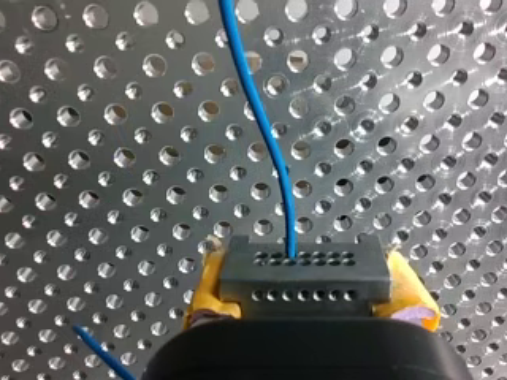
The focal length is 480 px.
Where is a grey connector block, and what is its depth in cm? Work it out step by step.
Pixel: (325, 284)
Opposite edges: (221, 277), (388, 277)
Size in pixels = 388 - 221 = 167 px
Real size ≈ 4.1 cm
Depth = focal length × real size / size in pixels = 480 × 4.1 / 167 = 11.8 cm
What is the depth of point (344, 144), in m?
0.23
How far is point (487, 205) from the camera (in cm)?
24.1
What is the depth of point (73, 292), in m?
0.25
